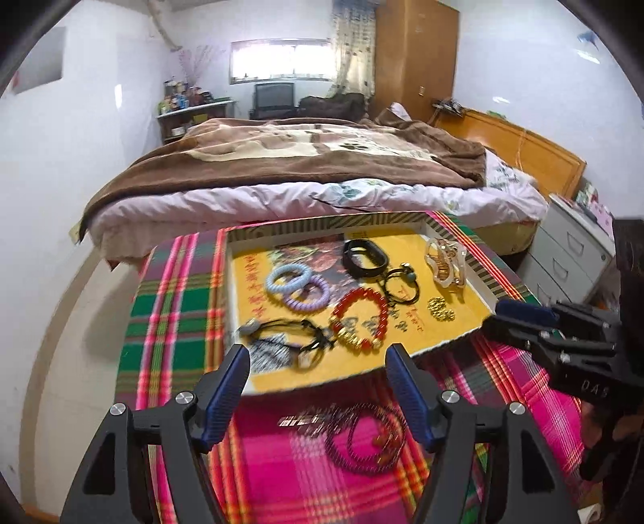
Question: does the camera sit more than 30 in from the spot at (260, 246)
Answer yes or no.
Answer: No.

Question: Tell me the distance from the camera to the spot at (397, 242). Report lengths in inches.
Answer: 14.6

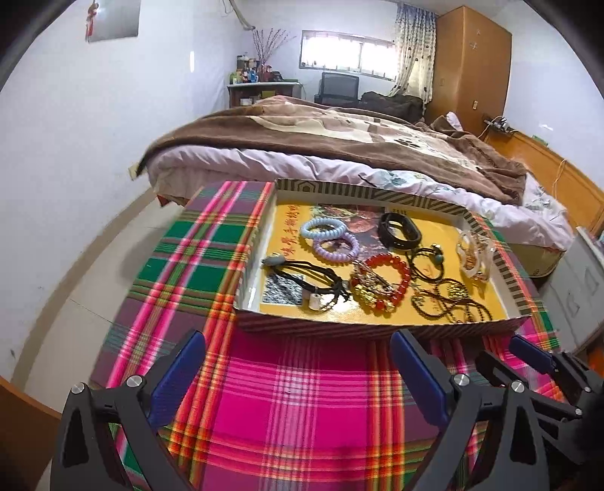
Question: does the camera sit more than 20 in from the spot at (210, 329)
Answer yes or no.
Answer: No.

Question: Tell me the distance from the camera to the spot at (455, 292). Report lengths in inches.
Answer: 8.9

